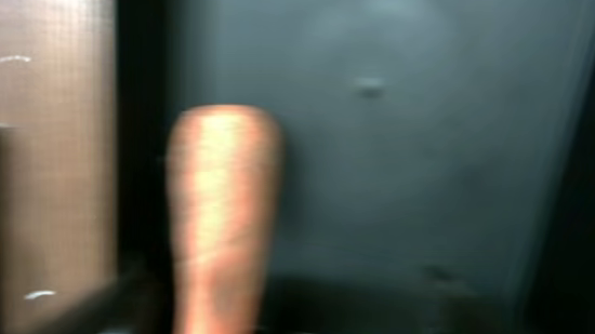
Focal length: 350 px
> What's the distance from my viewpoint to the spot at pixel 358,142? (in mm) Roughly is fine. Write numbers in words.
one hundred fifty-seven millimetres
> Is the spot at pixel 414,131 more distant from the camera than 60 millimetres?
yep
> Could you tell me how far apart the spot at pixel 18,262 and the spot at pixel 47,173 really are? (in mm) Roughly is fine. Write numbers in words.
fifty-one millimetres
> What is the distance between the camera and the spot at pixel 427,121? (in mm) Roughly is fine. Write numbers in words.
one hundred fifty-five millimetres
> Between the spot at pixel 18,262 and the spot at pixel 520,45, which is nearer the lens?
the spot at pixel 520,45
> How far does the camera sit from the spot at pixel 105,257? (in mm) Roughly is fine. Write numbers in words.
one hundred seventy-two millimetres
